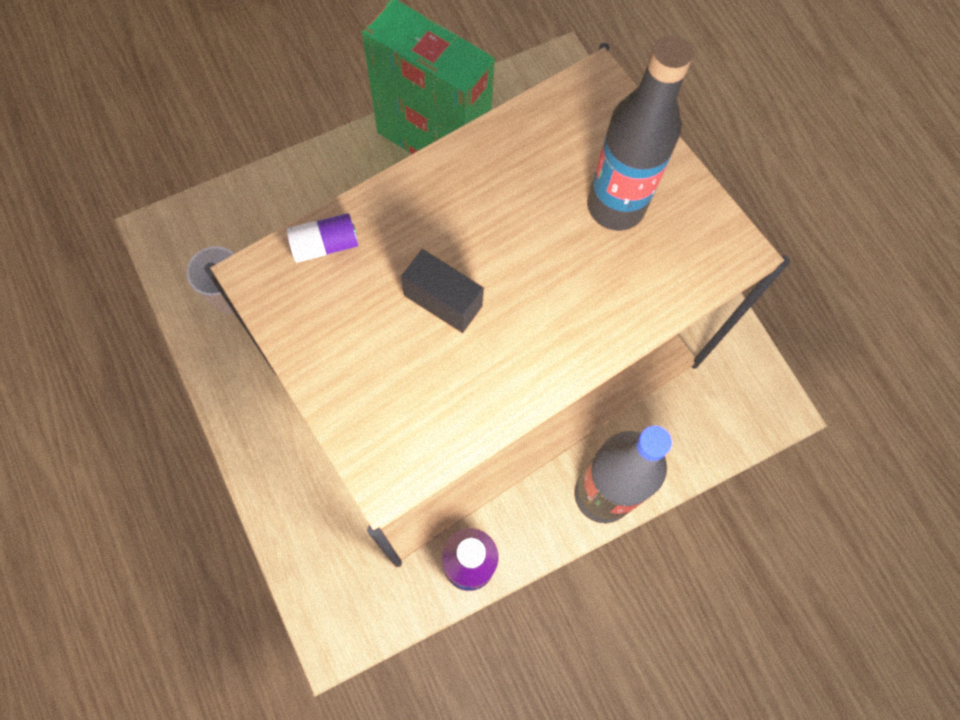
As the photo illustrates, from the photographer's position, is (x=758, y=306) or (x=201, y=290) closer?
(x=201, y=290)

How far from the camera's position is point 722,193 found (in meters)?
0.86

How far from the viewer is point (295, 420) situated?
3.642 ft

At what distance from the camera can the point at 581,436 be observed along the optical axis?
1.10 metres

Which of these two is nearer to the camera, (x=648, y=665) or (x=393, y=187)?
(x=393, y=187)

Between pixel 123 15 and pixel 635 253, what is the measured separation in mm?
1748

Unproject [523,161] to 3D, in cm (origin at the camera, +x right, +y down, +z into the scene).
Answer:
(4.4, -20.1, 86.1)

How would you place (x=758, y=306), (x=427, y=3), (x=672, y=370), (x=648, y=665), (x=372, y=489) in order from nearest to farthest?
(x=372, y=489), (x=672, y=370), (x=648, y=665), (x=758, y=306), (x=427, y=3)

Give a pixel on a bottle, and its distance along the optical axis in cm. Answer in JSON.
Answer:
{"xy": [623, 474], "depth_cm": 87.6}

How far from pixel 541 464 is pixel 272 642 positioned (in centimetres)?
82.0

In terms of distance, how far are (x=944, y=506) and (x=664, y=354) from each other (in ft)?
3.19

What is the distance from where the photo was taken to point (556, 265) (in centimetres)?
82.6

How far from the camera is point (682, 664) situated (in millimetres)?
1625

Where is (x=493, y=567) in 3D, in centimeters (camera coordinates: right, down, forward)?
(1.5, 23.1, 94.8)

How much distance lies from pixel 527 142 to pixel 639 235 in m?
0.15

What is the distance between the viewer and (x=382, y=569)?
105.4 cm

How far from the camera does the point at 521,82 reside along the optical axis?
1.28m

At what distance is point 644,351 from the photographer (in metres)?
0.80
